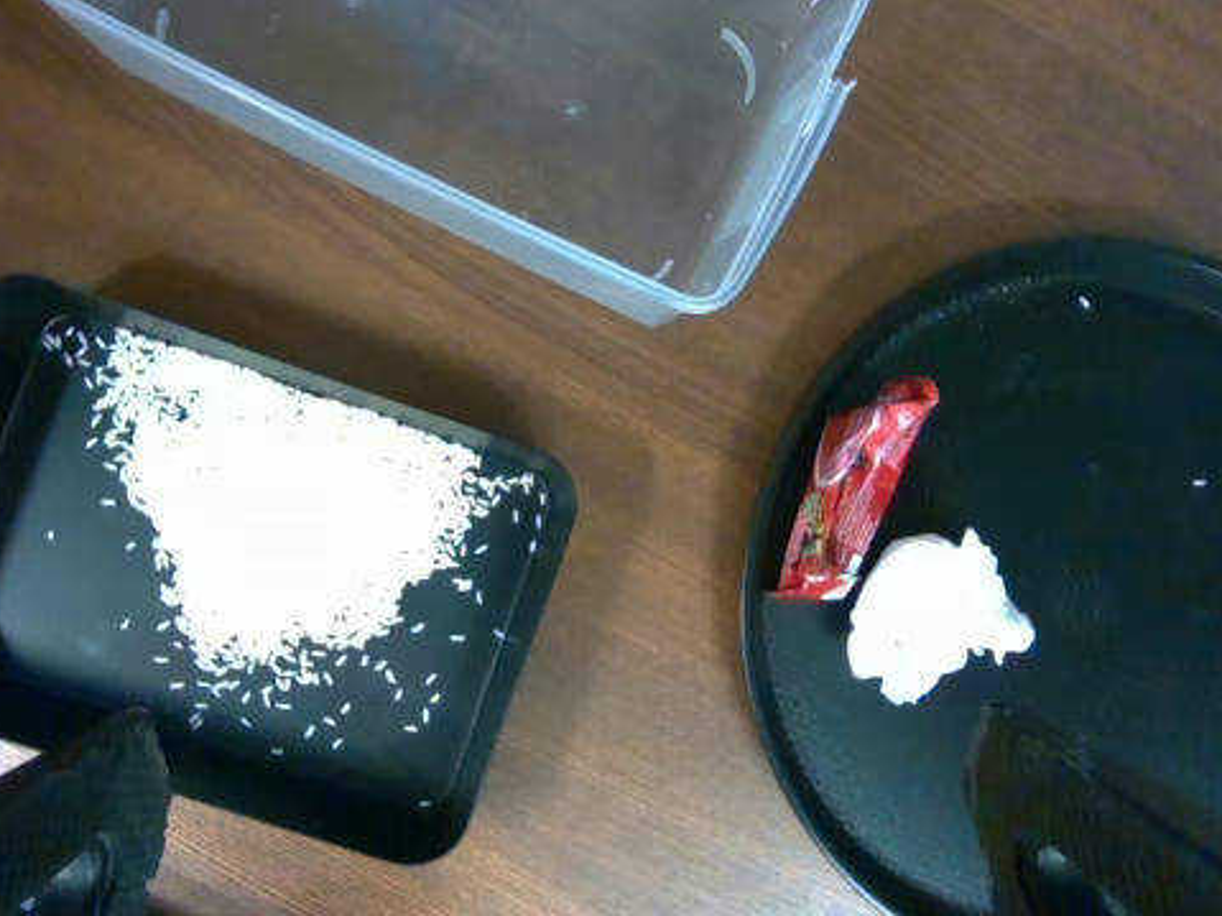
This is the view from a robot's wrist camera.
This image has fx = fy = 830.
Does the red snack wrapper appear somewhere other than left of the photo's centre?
Yes
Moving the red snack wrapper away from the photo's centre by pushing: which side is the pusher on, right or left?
Left
